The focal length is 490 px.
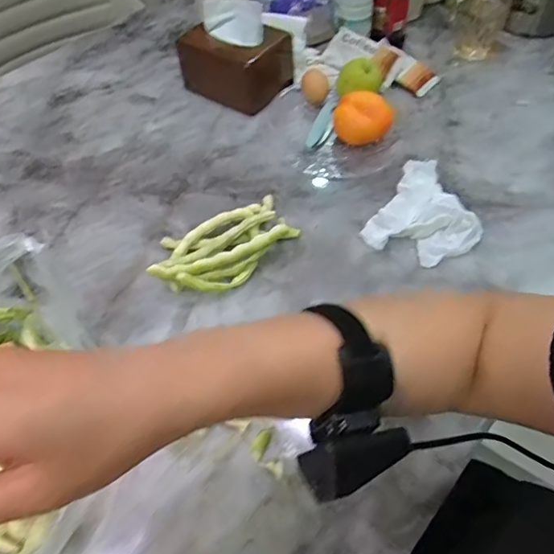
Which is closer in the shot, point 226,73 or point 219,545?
point 219,545

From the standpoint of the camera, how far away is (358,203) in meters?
0.604

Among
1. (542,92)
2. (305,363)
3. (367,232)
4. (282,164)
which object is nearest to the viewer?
(305,363)

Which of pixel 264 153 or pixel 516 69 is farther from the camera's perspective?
pixel 516 69

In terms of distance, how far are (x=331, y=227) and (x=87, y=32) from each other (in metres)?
0.673

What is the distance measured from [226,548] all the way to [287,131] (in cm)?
51.0

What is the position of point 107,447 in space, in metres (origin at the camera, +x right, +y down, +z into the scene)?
(-0.075, 0.075, 0.220)

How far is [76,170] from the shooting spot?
2.184 ft

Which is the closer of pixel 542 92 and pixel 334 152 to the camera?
pixel 334 152

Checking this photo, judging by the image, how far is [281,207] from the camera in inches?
23.83

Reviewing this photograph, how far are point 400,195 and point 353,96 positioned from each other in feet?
0.504

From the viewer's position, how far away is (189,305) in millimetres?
527

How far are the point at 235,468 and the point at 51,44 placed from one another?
0.860 metres

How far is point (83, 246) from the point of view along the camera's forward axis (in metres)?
0.596

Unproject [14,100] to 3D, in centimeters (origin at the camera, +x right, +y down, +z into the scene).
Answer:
(-41.9, -28.3, 77.5)

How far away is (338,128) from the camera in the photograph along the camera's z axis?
0.656 m

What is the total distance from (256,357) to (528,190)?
499 millimetres

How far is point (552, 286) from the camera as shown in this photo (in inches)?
21.39

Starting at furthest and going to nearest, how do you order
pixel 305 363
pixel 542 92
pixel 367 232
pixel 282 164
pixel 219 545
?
pixel 542 92
pixel 282 164
pixel 367 232
pixel 219 545
pixel 305 363

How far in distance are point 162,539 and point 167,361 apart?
234 mm

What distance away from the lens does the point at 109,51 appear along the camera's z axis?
2.799 ft

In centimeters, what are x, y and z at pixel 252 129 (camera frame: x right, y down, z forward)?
(-3.5, -21.2, 69.0)

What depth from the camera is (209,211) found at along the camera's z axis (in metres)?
0.606
